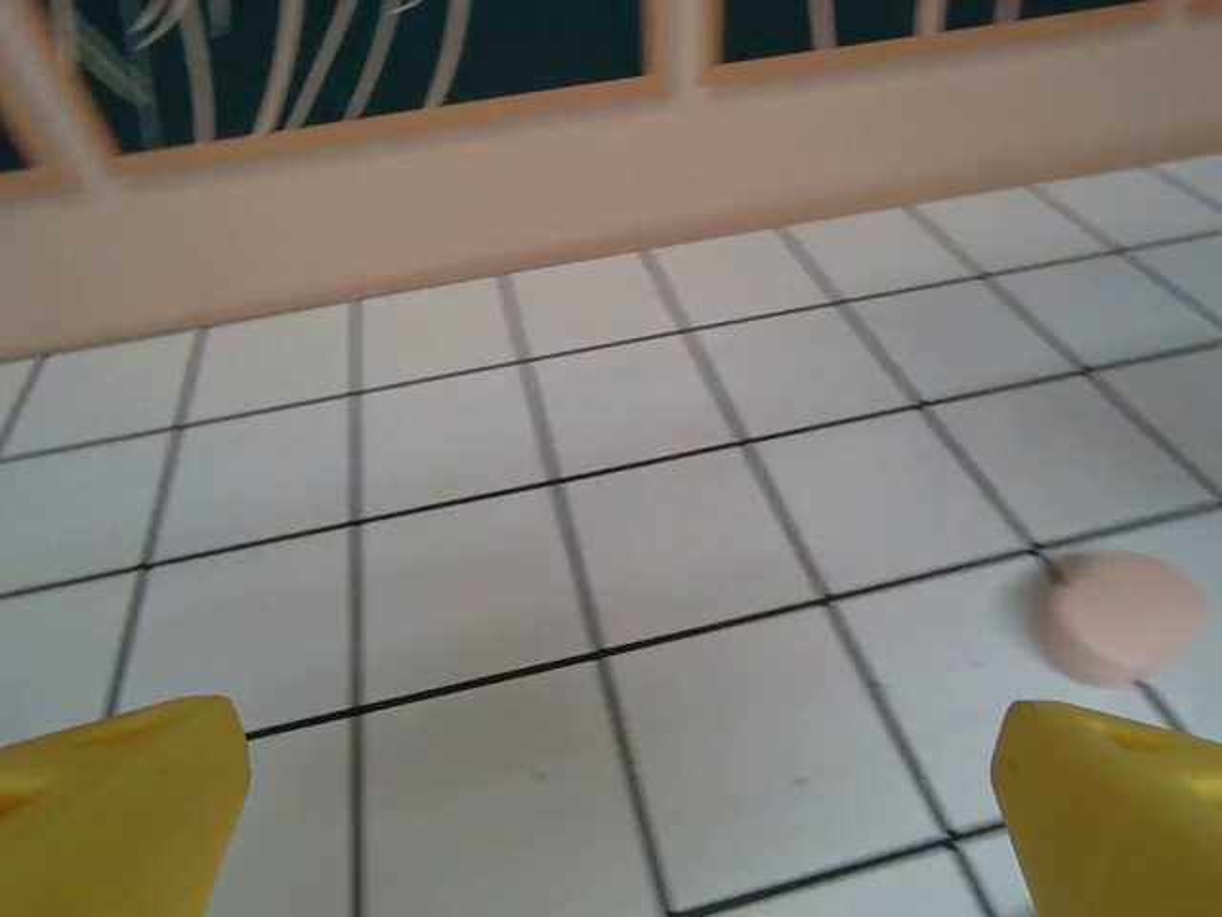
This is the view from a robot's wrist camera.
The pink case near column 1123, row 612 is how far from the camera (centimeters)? Depth: 28.3 centimeters.
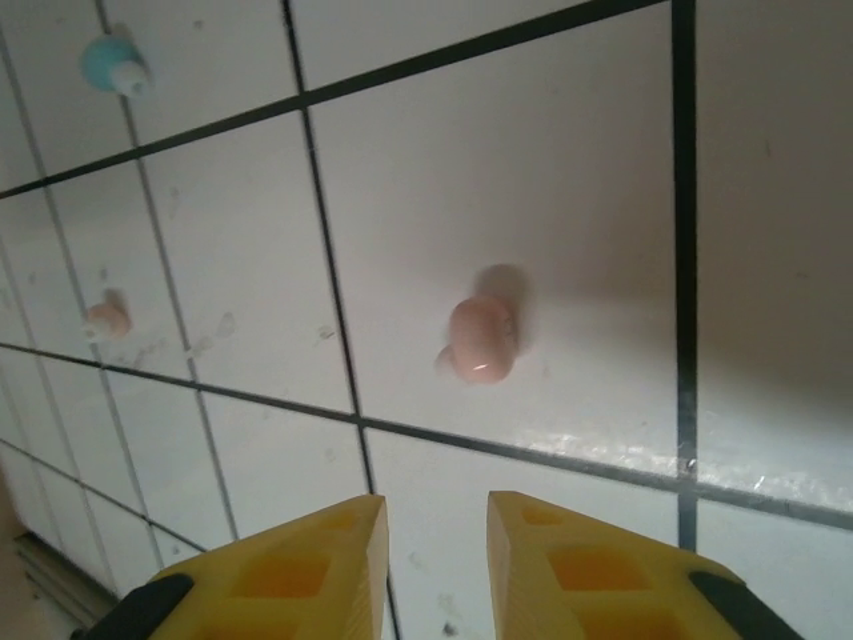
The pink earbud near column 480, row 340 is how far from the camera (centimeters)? Depth: 12.8 centimeters.
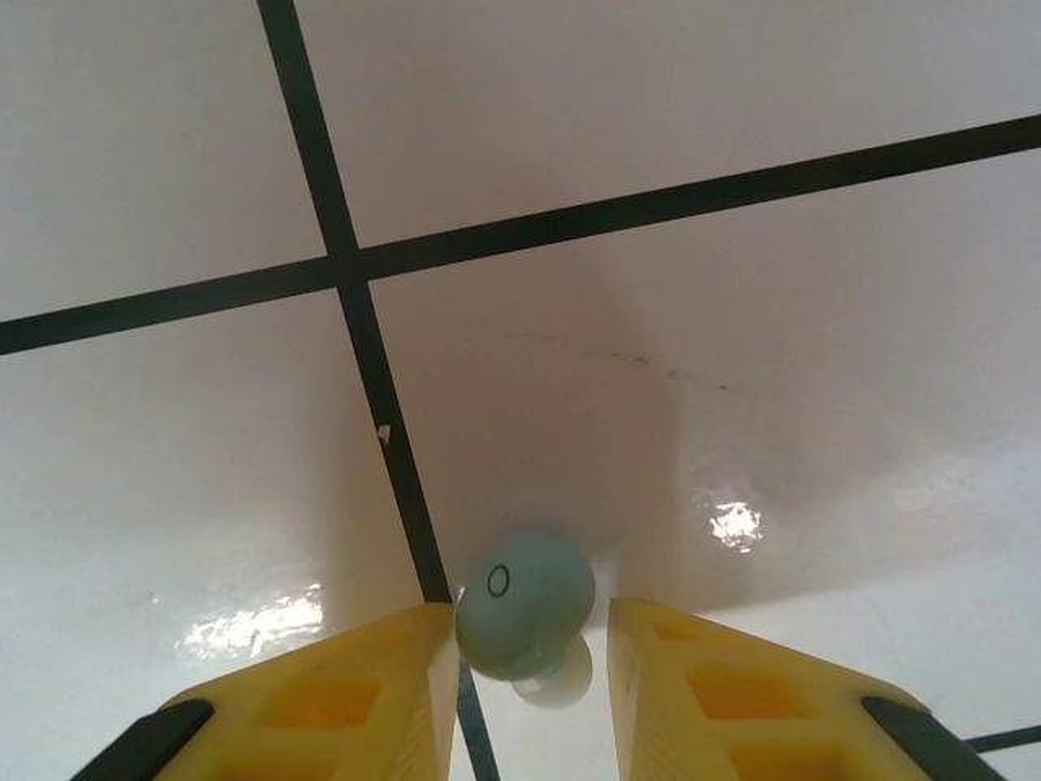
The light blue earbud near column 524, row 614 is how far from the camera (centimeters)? Depth: 8.3 centimeters.
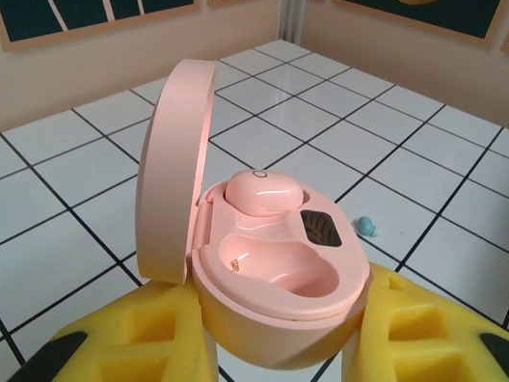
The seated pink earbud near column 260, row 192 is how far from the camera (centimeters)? Depth: 9.7 centimeters.
